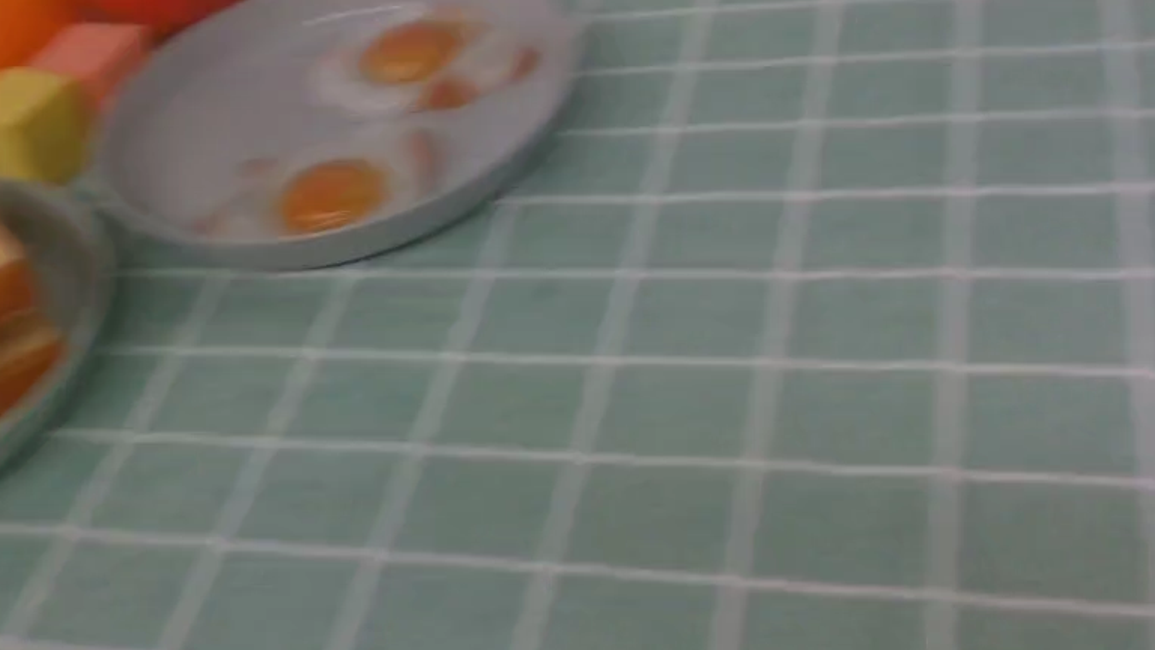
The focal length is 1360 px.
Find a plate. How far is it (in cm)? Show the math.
Location: (217, 109)
Endpoints: (100, 182), (577, 52)
Apparent size = √((577 - 100)² + (182 - 52)²) = 494 px
Actual size ≈ 18.5 cm
Depth = focal length · actual size / apparent size = 1360 · 18.5 / 494 = 50.9 cm
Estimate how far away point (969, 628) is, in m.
0.32
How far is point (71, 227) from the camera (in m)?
0.49
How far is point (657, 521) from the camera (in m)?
0.36
